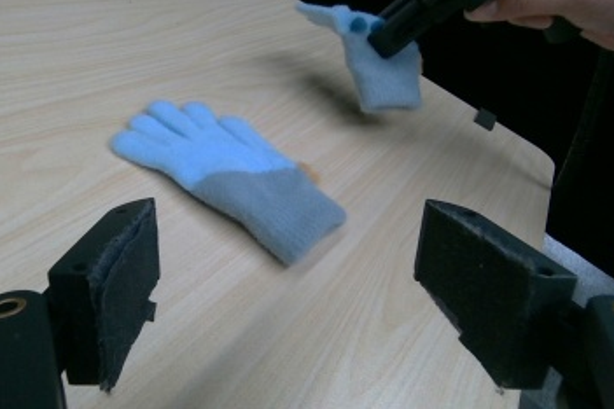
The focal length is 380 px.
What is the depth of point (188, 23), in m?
0.35
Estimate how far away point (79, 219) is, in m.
0.17
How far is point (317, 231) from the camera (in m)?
0.20
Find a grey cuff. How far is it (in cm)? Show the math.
Location: (275, 200)
Opposite edges: (233, 171), (320, 238)
Size in pixels = √((320 - 233)² + (238 - 171)²) = 110 px
Physical size ≈ 5.9 cm
Depth = focal length · physical size / size in pixels = 380 · 5.9 / 110 = 20.4 cm
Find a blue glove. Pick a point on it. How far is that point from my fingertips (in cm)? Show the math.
Where the fingertips would meet: pixel (287, 224), depth ≈ 11.4 cm
Blue glove: pixel (205, 149), depth ≈ 22.0 cm
Ahead = object depth - fingertip depth = 22.0 - 11.4 = 10.6 cm
Right of the fingertips ≈ -3.8 cm
Down from the fingertips ≈ -3.6 cm
Distance = √(ahead² + right² + down²) = √(10.6² + (-3.8)² + (-3.6)²) = 11.8 cm
